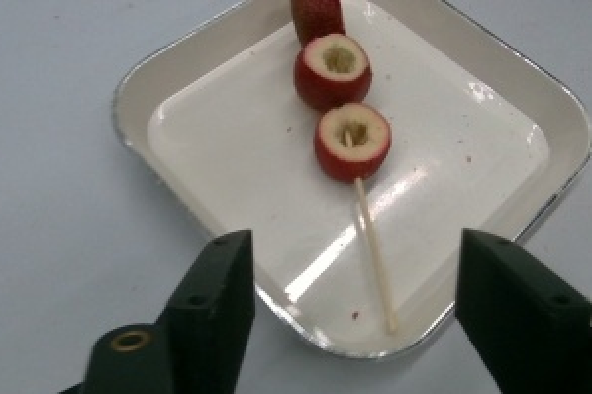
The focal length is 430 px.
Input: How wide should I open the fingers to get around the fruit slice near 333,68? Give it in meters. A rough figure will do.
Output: 0.03
